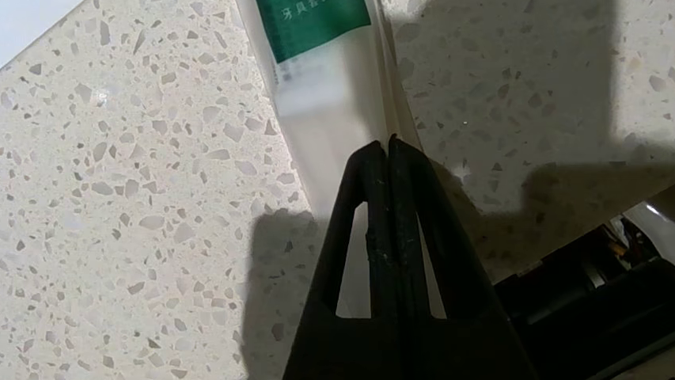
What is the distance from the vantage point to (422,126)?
0.438 ft

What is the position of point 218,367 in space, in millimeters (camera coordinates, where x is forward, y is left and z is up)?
(155, 36, -53)

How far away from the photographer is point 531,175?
0.433 ft

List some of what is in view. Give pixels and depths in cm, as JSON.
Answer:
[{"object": "speckled counter", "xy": [73, 226], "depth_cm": 15.4}, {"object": "long translucent white sachet", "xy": [311, 13], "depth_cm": 12.4}]

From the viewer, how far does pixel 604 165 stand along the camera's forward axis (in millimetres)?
129

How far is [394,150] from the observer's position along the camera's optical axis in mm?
119

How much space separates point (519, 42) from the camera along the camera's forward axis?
12.7cm

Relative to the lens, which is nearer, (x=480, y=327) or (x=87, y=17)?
(x=480, y=327)

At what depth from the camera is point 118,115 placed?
5.76 inches

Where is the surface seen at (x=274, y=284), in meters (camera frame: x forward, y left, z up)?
(0.147, 0.018, -0.027)

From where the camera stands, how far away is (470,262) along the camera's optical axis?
9.2cm

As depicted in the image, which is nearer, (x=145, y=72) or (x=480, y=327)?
(x=480, y=327)

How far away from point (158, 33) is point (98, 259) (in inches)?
2.71

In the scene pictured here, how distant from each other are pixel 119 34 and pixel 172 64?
1.7 cm

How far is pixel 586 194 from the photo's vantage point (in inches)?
5.16

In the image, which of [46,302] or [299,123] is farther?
[46,302]

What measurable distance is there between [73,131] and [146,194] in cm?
2.8
